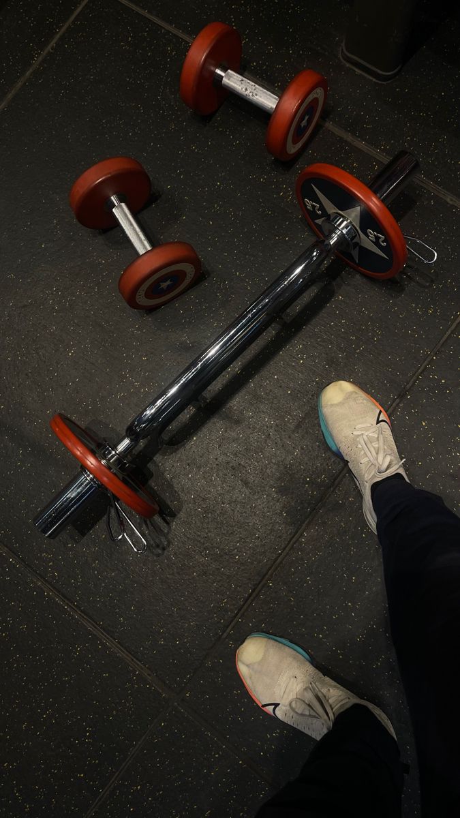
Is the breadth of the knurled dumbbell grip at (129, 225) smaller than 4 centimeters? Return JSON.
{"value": true}

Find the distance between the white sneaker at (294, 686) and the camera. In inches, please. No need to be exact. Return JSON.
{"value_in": 66}

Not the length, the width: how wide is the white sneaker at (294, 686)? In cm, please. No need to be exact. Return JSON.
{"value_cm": 11}

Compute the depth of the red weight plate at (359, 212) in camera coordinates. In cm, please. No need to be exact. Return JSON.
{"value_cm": 159}

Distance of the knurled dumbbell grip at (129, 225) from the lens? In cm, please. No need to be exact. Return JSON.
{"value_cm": 169}

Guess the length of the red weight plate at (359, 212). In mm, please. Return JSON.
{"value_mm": 224}

